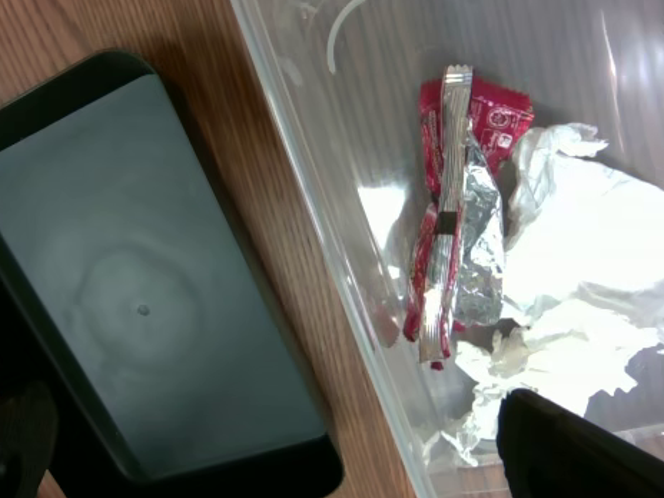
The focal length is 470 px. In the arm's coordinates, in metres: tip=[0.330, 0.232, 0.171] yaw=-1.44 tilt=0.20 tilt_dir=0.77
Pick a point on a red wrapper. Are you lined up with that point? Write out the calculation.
Red wrapper: at (501, 115)
Where the gripper would land: (314, 213)
Error right in the image ≈ 0.080 m
Error up in the image ≈ 0.056 m
Image right, in the arm's axes = (cos(yaw), sin(yaw)) = (cos(-1.44), sin(-1.44)) = (0.130, -0.991)
Image up, in the arm's axes = (-sin(yaw), cos(yaw)) = (0.991, 0.130)
Move = error right × image right + error up × image up = 0.080 × (0.130, -0.991) + 0.056 × (0.991, 0.130) = (0.066, -0.072) m
Target = tip + move = (0.330, 0.232) + (0.066, -0.072) = (0.396, 0.160) m
Distance to move = √(0.066² + (-0.072)²) = 0.098 m
Lined up (within 0.02 m)? 0.098 ≥ 0.02, so no
